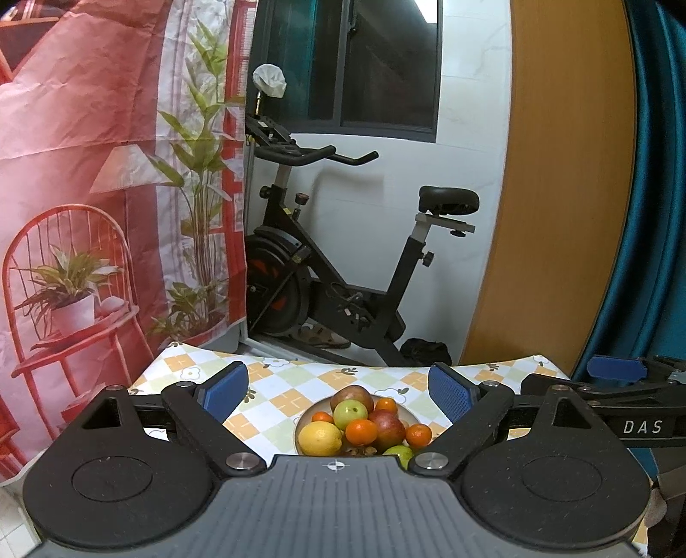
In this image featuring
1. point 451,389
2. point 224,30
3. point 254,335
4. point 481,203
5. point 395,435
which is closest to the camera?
point 451,389

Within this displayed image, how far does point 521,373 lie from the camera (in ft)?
1.963

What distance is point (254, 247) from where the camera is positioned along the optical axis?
1.306 meters

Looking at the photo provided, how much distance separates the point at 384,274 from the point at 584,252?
3.086 ft

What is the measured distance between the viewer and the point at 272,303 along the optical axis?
136.5 cm

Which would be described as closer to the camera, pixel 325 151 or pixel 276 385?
pixel 276 385

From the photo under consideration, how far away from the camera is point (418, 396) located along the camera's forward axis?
54.3 cm

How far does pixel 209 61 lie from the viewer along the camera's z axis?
0.774 m

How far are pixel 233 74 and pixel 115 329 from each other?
909mm

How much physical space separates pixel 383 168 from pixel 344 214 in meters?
0.278

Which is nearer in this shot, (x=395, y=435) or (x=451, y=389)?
(x=451, y=389)

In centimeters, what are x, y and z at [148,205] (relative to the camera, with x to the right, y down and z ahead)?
(-53.8, -24.1, 78.0)

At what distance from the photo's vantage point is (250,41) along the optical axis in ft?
2.861

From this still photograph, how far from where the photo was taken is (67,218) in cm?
55.5

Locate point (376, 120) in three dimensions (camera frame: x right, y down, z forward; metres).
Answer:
(0.180, -0.770, 1.305)

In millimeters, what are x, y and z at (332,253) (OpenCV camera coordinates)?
(-19, -171, 1501)

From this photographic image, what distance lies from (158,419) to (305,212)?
1468 millimetres

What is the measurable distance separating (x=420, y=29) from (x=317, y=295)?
4.243ft

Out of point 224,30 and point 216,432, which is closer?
point 216,432

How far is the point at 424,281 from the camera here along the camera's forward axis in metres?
1.361

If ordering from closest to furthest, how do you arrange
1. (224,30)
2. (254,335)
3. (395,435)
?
(395,435)
(224,30)
(254,335)

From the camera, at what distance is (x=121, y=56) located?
510mm

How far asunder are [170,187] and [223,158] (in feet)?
0.767
